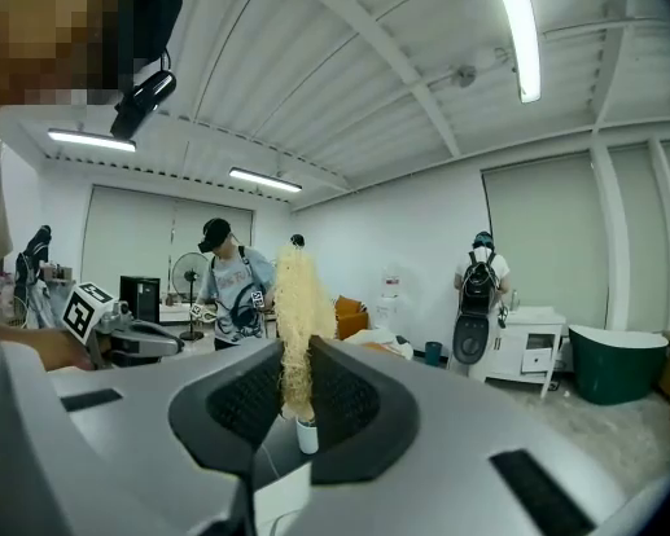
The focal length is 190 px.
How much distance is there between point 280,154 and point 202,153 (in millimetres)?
1166

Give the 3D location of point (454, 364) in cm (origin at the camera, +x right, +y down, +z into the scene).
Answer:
(122.4, 99.5, 181.7)

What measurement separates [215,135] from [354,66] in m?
1.689

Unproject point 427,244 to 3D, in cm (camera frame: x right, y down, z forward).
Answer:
(131.1, -31.5, 268.8)

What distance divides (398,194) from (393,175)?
32.5 cm

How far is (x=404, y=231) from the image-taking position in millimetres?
2900

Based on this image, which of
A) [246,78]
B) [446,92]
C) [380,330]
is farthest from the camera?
[380,330]

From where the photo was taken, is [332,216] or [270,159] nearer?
[270,159]

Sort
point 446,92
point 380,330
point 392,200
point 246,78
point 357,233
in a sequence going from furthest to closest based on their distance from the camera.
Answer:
point 357,233
point 392,200
point 380,330
point 446,92
point 246,78

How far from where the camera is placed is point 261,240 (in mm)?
4192

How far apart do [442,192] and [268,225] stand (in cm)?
357.4

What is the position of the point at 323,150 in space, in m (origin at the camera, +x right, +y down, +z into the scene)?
(-0.124, -1.604, 2.382)

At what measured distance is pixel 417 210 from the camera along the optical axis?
276.4 cm

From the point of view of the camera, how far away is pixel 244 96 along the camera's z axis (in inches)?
50.10

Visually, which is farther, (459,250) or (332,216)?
(332,216)

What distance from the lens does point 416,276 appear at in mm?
2781

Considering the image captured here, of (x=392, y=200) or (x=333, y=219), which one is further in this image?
(x=333, y=219)

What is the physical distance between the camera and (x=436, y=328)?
2577 millimetres

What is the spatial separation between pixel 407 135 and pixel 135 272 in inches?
194.04

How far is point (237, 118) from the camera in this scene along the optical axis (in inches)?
61.48

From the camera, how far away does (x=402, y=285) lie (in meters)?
2.910

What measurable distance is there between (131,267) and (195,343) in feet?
6.410

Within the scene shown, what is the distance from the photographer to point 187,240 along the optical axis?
3.185 m
